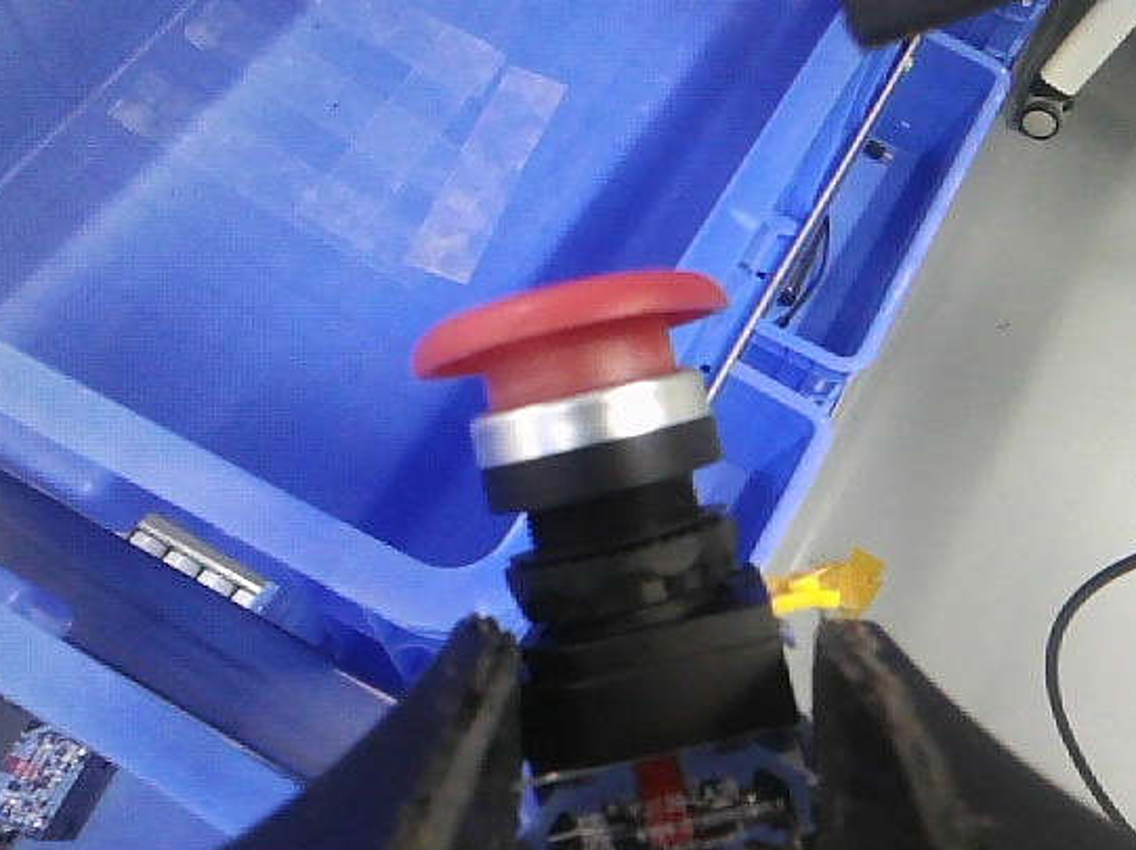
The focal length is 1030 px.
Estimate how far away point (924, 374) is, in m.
1.467
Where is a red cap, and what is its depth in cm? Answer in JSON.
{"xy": [544, 345], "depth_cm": 11.4}
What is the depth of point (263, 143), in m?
0.506
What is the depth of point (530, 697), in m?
0.114
